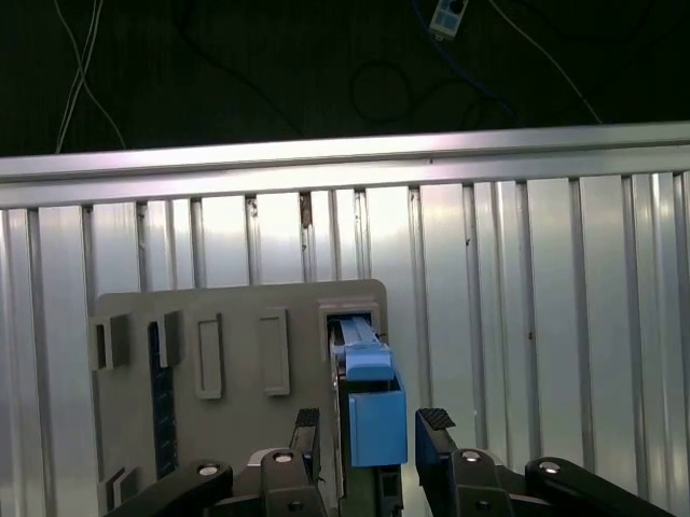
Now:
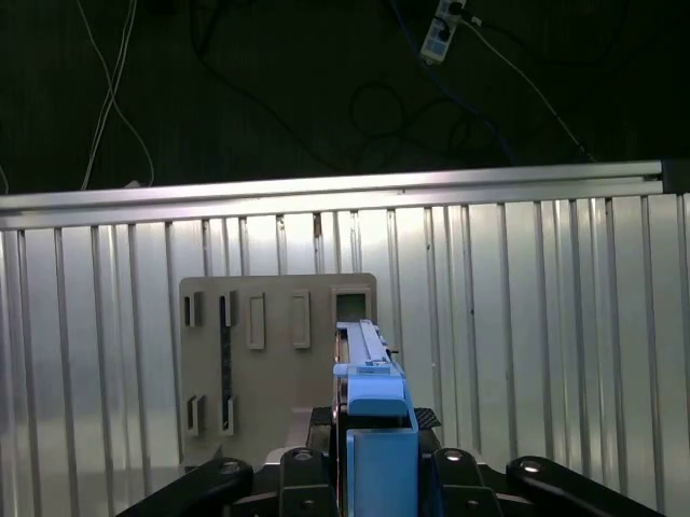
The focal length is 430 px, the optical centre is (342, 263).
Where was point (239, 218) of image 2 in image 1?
[191, 199]
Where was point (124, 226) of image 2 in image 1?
[22, 212]
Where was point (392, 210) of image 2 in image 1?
[416, 188]
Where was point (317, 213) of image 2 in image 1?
[305, 193]
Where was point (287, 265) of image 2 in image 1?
[261, 272]
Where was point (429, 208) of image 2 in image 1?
[470, 185]
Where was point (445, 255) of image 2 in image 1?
[493, 254]
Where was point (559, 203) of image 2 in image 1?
[656, 177]
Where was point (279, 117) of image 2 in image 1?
[270, 100]
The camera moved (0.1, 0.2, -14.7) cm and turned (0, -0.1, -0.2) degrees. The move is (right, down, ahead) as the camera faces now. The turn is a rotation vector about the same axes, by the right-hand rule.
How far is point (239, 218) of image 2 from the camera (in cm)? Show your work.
Match in image 1: (191, 199)
Lens distortion: small
With the camera's turn undone = (191, 199) rotated by (0, 0.1, 0.2) degrees = (192, 199)
Disparity in x = 192 − 239 = -47 px
Pixels from centre = 192 − 342 = -150 px
Depth = (focal length × move right − pixels from centre × move ahead) ÷ disparity = (430 × 0.1 − (-150) × (-14.7)) ÷ (-47) = (43 − 2205) ÷ (-47) = -2162 ÷ (-47) = 46.0 cm
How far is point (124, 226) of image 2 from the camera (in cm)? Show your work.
Match in image 1: (22, 212)
Lens distortion: small
With the camera's turn undone = (22, 212) rotated by (0, 0.1, 0.2) degrees = (23, 211)
Disparity in x = 23 − 124 = -101 px
Pixels from centre = 23 − 342 = -319 px
Depth = (focal length × move right − pixels from centre × move ahead) ÷ disparity = (430 × 0.1 − (-319) × (-14.7)) ÷ (-101) = (43 − 4689.3) ÷ (-101) = -4646.3 ÷ (-101) = 46.0 cm
